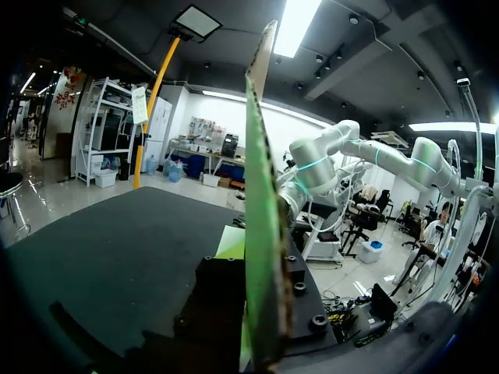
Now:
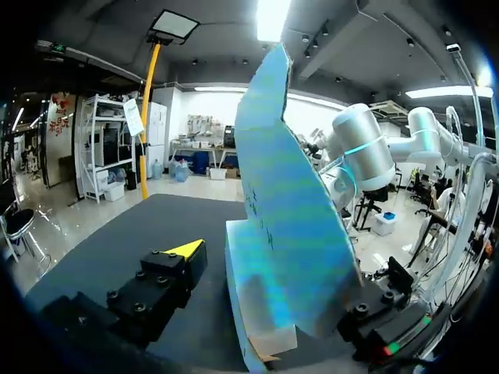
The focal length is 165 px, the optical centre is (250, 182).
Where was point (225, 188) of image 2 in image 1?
[216, 196]
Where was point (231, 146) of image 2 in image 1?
[228, 155]
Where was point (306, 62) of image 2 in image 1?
[316, 83]
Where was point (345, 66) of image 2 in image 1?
[353, 93]
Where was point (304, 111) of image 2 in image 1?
[303, 130]
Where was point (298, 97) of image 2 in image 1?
[300, 116]
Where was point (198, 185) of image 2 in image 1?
[189, 188]
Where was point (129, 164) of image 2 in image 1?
[126, 154]
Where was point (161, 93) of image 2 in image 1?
[169, 90]
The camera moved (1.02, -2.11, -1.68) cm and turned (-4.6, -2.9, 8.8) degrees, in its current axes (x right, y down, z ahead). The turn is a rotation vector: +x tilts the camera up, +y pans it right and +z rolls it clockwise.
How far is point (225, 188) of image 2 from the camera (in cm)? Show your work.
Same point in image 1: (216, 196)
Lens distortion: small
Without the rotation = (216, 196) rotated by (4.6, 2.9, -8.8) degrees = (226, 187)
Parallax in x = 226 − 225 = 1 px, too small to triangulate
Depth by eye ≈ 340.6 cm
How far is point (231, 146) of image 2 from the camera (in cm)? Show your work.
Same point in image 1: (228, 155)
Lens distortion: small
Without the rotation = (228, 155) rotated by (4.6, 2.9, -8.8) degrees = (231, 145)
Parallax in y = 145 − 146 = -1 px, too small to triangulate
Depth by eye ≈ 434.8 cm
